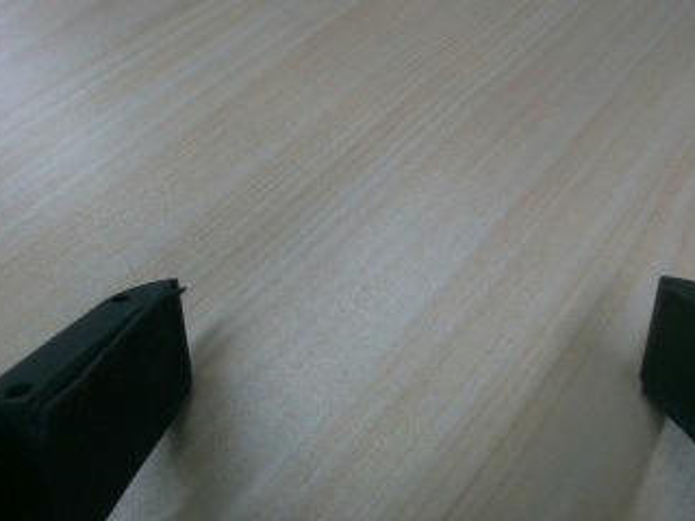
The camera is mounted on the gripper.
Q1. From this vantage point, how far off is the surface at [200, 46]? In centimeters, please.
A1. That's 14.8 centimeters.

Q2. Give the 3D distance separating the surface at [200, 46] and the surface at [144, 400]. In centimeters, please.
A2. It comes to 11.7 centimeters.

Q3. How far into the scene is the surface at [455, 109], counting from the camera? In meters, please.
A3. It's 0.132 meters away.

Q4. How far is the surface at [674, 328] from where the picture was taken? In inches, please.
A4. Somewhere near 2.9 inches.

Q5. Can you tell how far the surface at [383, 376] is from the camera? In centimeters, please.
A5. 9.9 centimeters.

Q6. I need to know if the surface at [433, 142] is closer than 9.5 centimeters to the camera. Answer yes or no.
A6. no

